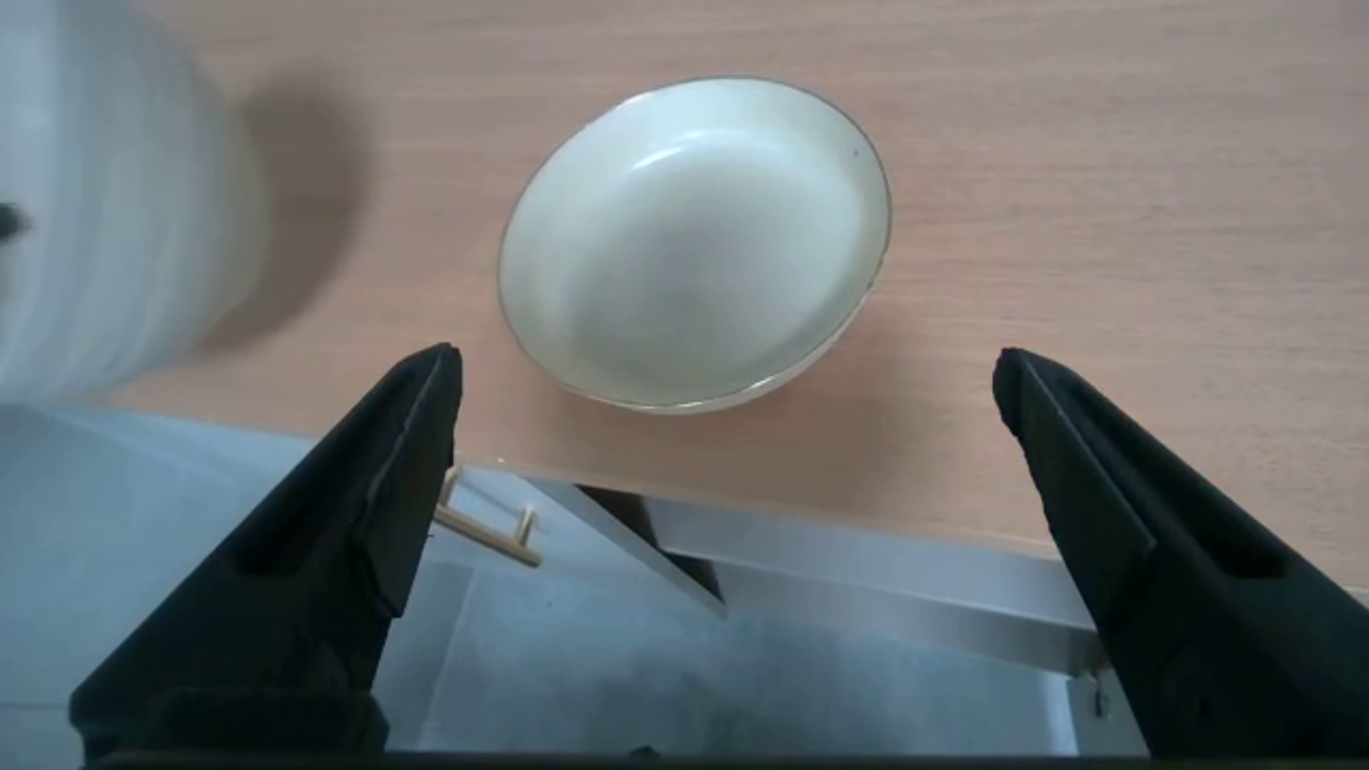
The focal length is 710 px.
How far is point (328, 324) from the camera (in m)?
0.28
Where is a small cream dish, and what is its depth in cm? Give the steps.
Pixel: (696, 242)
Edge pixels: (560, 381), (834, 107)
Apparent size = sqrt((834 - 560)**2 + (381 - 107)**2) = 387 px
Real size ~ 13.2 cm
Depth = focal length * real size / apparent size = 710 * 13.2 / 387 = 24.2 cm
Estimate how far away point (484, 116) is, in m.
0.32
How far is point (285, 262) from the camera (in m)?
0.31
